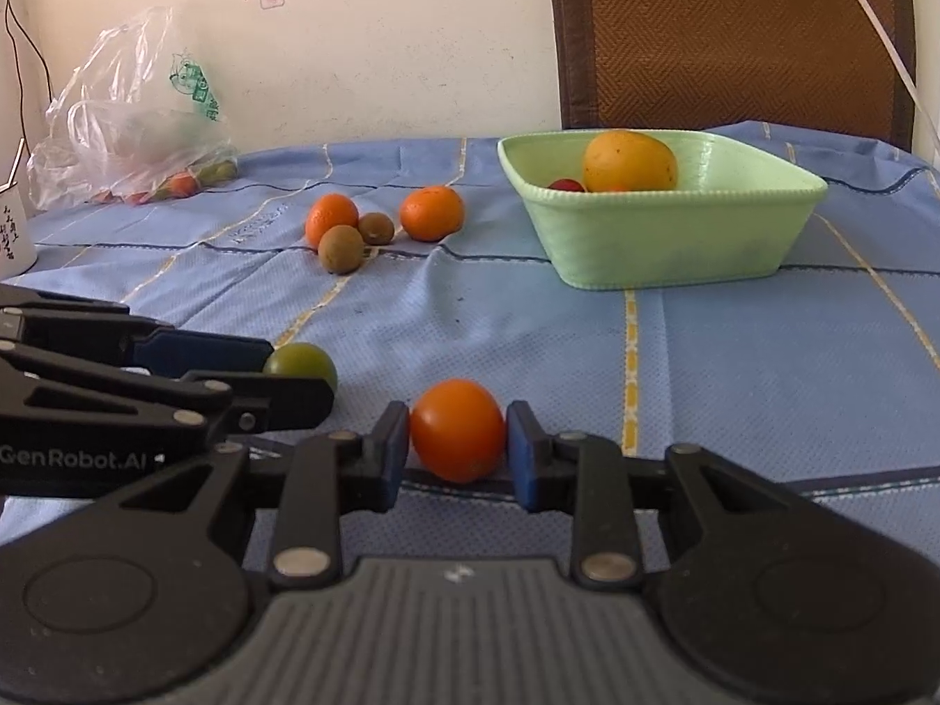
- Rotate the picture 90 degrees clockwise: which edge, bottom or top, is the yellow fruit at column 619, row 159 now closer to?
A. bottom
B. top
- A
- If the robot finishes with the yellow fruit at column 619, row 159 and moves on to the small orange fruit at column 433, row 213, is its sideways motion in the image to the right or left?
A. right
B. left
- B
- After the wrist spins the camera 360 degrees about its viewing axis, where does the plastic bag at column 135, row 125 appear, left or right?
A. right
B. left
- B
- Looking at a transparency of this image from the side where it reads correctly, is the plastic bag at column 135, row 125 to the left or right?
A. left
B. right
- A
